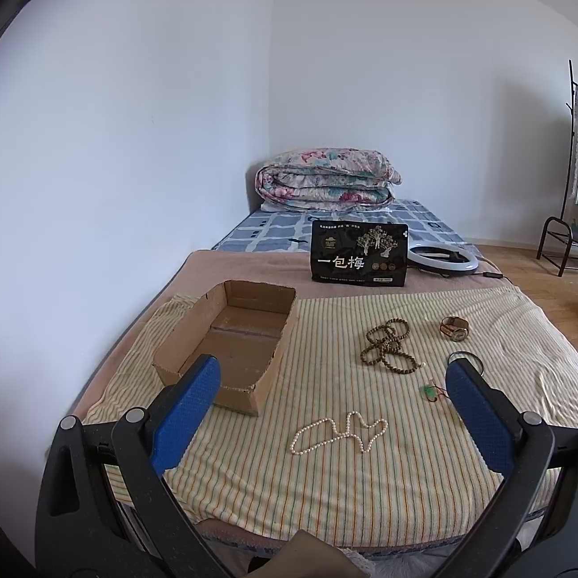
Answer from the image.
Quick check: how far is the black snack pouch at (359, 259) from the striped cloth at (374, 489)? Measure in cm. Roughly 50.9 cm.
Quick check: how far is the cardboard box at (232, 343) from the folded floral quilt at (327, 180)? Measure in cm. Roughly 108.3 cm.
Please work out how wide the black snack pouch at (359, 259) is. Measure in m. Roughly 0.152 m.
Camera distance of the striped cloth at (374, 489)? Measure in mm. Roughly 243 mm.
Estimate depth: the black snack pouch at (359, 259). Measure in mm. Roughly 660 mm.
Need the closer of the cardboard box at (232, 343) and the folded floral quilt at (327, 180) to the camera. The cardboard box.
